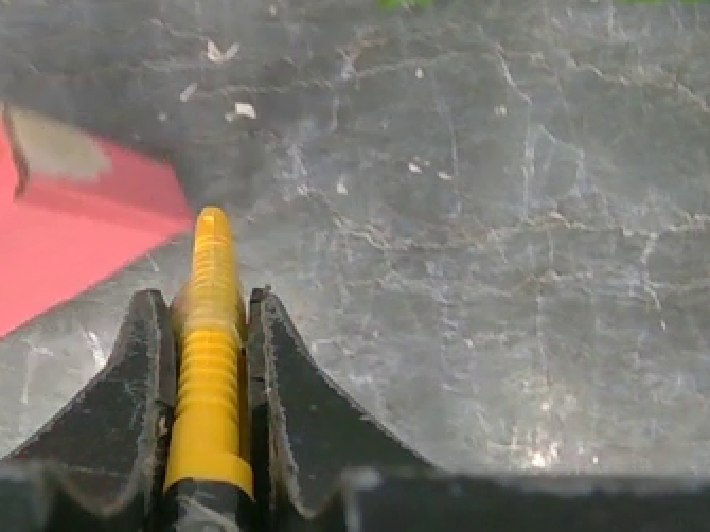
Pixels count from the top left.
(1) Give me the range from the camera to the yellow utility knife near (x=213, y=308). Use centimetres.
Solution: 13.0 cm
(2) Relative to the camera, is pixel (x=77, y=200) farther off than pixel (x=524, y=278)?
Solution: Nope
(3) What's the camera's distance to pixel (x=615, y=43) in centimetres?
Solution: 28.3 cm
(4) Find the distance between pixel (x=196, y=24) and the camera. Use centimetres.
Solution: 30.0 cm
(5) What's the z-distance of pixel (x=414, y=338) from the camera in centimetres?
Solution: 29.0 cm
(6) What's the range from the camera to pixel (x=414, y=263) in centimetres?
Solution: 29.0 cm
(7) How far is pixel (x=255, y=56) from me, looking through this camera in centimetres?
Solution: 29.7 cm
